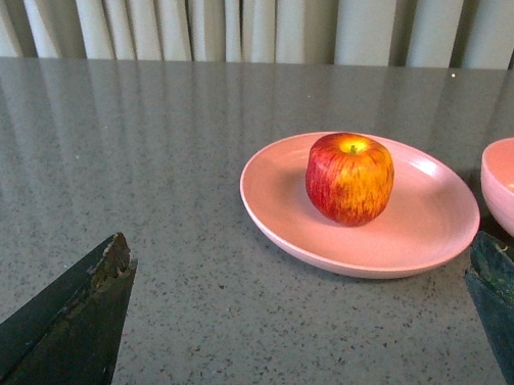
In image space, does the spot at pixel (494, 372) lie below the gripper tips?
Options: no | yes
yes
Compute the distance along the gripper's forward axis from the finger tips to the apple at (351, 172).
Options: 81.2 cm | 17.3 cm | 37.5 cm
17.3 cm
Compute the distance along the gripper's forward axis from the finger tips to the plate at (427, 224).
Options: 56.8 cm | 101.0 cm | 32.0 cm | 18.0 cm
18.0 cm
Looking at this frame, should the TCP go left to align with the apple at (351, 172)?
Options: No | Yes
No
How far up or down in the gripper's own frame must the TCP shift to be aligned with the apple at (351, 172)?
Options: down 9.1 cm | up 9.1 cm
down 9.1 cm
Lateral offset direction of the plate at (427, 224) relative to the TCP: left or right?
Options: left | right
right
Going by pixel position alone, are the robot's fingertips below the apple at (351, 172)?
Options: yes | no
yes
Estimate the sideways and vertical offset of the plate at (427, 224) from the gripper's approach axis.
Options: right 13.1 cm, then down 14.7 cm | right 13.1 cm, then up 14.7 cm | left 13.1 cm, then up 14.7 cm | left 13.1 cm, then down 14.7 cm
right 13.1 cm, then down 14.7 cm
